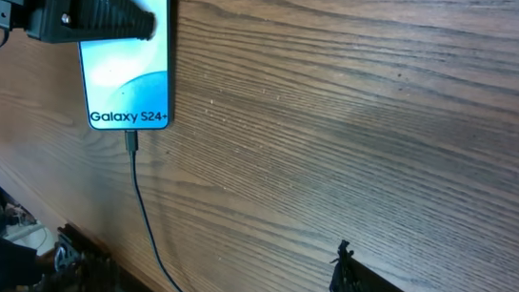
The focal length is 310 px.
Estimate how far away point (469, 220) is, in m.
0.180
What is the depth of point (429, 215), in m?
0.192
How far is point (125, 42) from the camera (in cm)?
27.1
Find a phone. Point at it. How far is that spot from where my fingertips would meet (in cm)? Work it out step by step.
Where the fingertips would meet: pixel (222, 271), depth ≈ 9.5 cm
Phone: pixel (125, 63), depth ≈ 27.9 cm
Ahead = object depth − fingertip depth = 27.9 − 9.5 = 18.4 cm
Right of the fingertips ≈ -8.8 cm
Down from the fingertips ≈ -12.0 cm
Distance = √(ahead² + right² + down²) = √(18.4² + (-8.8)² + (-12.0)²) = 23.7 cm
